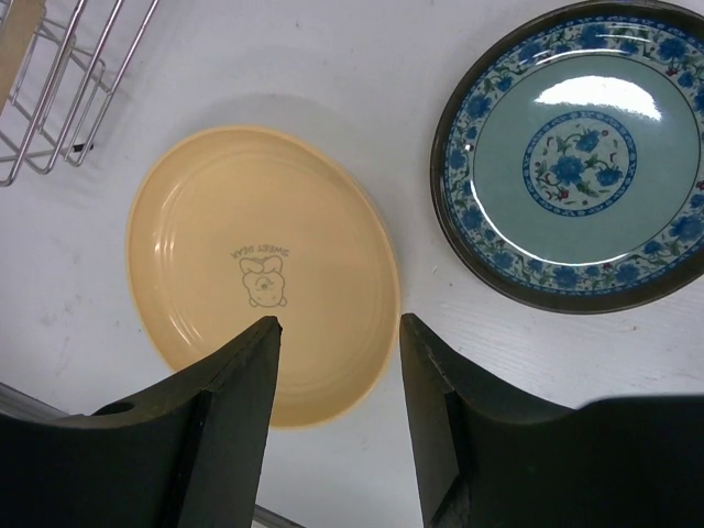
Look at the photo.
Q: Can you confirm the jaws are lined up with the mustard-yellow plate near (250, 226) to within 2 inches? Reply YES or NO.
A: NO
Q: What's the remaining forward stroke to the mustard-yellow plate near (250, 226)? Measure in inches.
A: 4.9 inches
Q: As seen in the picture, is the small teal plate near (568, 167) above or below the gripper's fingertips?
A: above
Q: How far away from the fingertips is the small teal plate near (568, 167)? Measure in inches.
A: 6.2 inches
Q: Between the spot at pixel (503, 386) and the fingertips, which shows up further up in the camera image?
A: the fingertips
